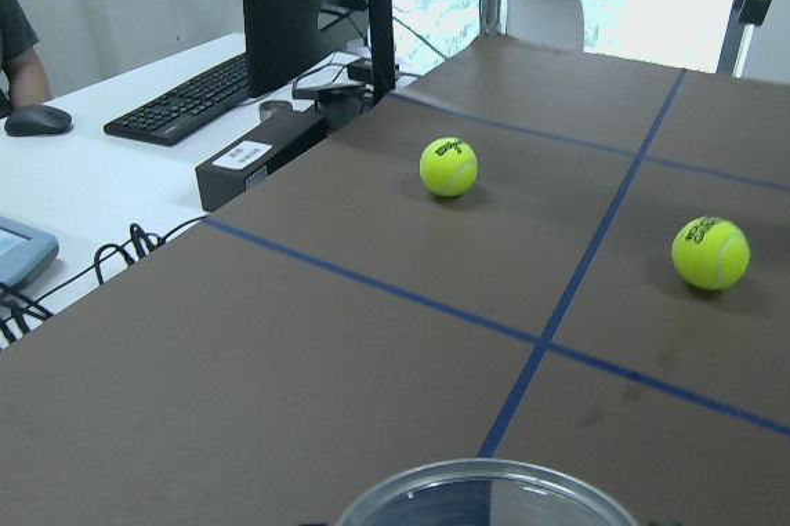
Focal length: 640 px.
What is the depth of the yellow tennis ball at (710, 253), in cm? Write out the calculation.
True size ~ 6.9 cm
Opposite edges: (710, 217), (710, 290)
Apparent size = 290 - 217 = 73 px
Depth = focal length * true size / apparent size = 640 * 6.9 / 73 = 60.5 cm
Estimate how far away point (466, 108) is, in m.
0.989
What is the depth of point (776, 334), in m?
0.573
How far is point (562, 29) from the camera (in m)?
1.939
